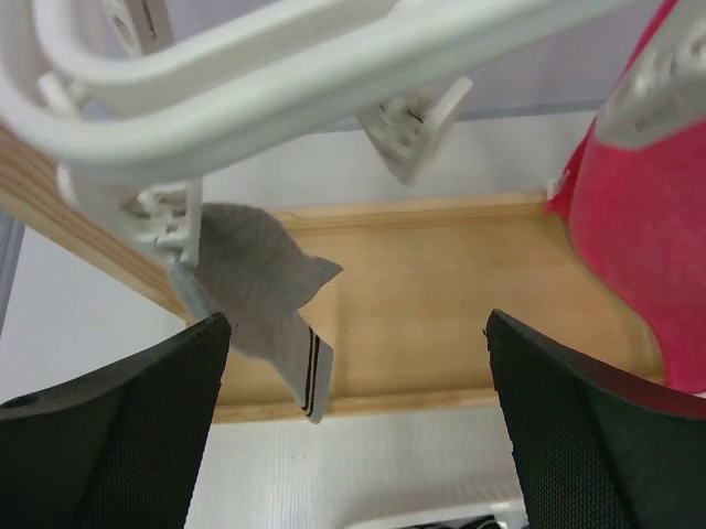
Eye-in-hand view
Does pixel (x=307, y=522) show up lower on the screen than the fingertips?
yep
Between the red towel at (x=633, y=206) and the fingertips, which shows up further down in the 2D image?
the fingertips
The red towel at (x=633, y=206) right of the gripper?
yep
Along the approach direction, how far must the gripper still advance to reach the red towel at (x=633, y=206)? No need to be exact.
about 8 in
